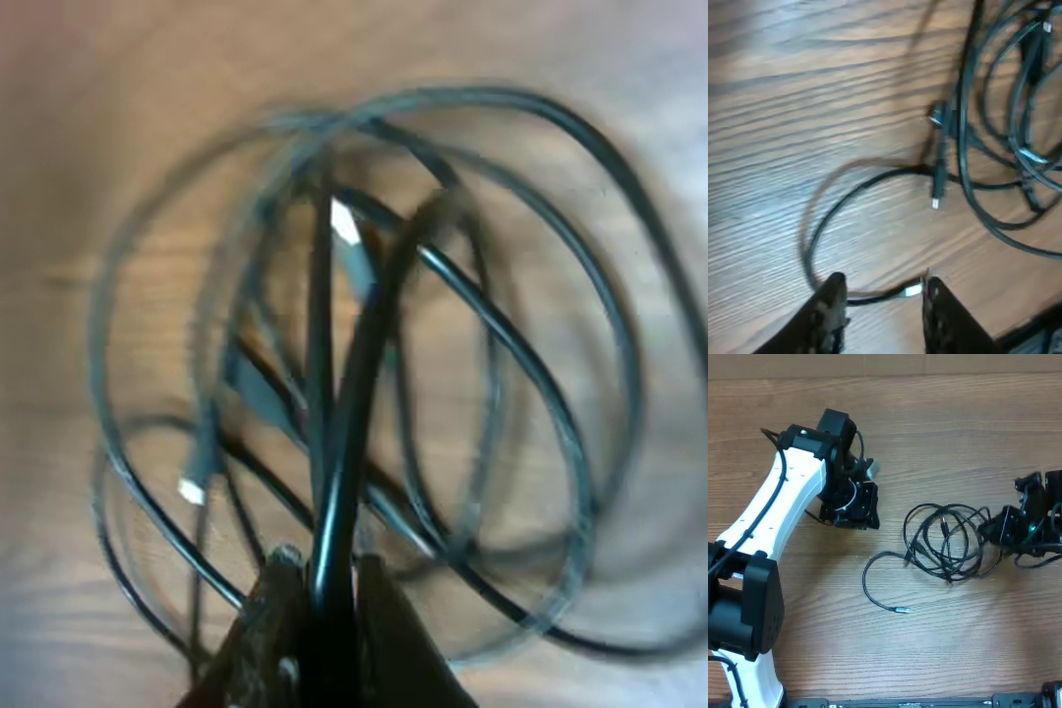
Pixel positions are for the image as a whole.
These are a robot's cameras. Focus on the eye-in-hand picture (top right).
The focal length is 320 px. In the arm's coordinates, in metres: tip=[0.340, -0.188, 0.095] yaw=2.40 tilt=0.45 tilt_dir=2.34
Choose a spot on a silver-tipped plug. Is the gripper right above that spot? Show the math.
Silver-tipped plug: pixel (913, 289)
Spot straight below the gripper: (807, 158)
Offset right in the image ≈ 0.075 m
Offset up in the image ≈ -0.136 m
Image right, in the arm's axes = (cos(yaw), sin(yaw)) = (cos(2.40), sin(2.40)) = (-0.737, 0.675)
Image up, in the arm's axes = (-sin(yaw), cos(yaw)) = (-0.675, -0.737)
Move = offset right × image right + offset up × image up = 0.075 × (-0.737, 0.675) + (-0.136) × (-0.675, -0.737) = (0.037, 0.151) m
Goal = tip + move = (0.340, -0.188) + (0.037, 0.151) = (0.377, -0.037) m
Length of the move = √(0.037² + 0.151²) = 0.155 m
Lined up (within 0.02 m)? 0.155 ≥ 0.02, so no
